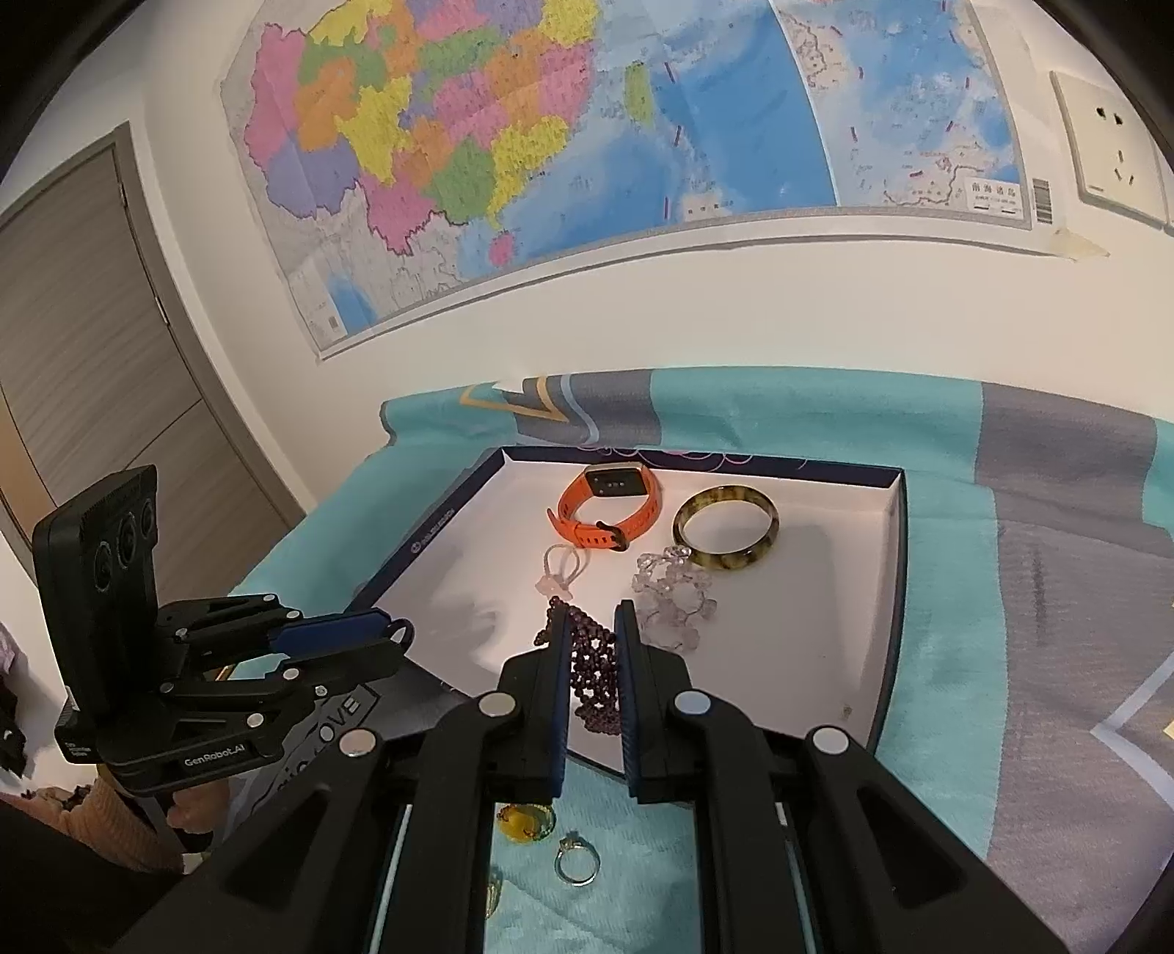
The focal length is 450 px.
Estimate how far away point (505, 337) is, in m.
0.42
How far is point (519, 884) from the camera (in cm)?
13.6
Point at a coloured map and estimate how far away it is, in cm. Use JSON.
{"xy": [422, 150], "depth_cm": 30.0}
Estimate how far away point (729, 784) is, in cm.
5.7
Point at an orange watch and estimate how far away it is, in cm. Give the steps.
Position in the image: (601, 478)
Edges: (574, 543), (647, 467)
Apparent span = √((647 - 574)² + (543 - 467)²) = 105 px
Real span ≈ 6.8 cm
Depth = focal length · real span / apparent span = 450 · 6.8 / 105 = 29.1 cm
